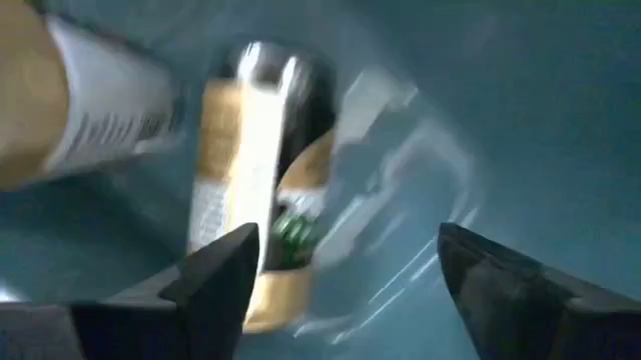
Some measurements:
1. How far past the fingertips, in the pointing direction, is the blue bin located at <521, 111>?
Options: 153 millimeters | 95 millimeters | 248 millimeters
95 millimeters
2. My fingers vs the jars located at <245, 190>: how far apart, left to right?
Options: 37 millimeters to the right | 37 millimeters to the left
37 millimeters to the left
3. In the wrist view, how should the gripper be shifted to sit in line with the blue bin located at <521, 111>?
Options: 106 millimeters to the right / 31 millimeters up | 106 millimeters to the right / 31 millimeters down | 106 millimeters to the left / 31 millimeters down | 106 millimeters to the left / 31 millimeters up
106 millimeters to the right / 31 millimeters up
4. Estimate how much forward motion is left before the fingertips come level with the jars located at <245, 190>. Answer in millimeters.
10 millimeters
